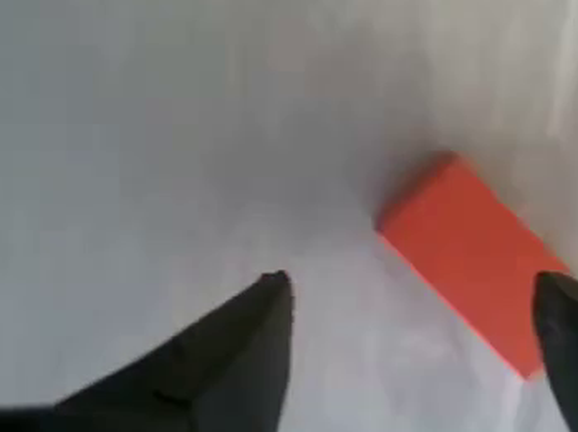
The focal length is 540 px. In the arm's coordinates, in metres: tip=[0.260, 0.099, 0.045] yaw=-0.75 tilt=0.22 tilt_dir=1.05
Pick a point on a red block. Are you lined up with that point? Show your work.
Red block: at (459, 235)
Where the gripper would land: (404, 266)
Gap right in the picture ~ 0.013 m
Gap up in the picture ~ 0.008 m
Picture right, in the arm's axes = (cos(yaw), sin(yaw)) = (cos(-0.75), sin(-0.75)) = (0.732, -0.682)
Picture up, in the arm's axes = (-sin(yaw), cos(yaw)) = (0.682, 0.732)
Move = gap right * picture right + gap up * picture up = 0.013 * (0.732, -0.682) + 0.008 * (0.682, 0.732) = (0.015, -0.003) m
Goal = tip + move = (0.260, 0.099) + (0.015, -0.003) = (0.275, 0.096) m
Distance to move = sqrt(0.015**2 + (-0.003)**2) = 0.015 m
Lined up (within 0.02 m)? 0.015 < 0.02, so yes
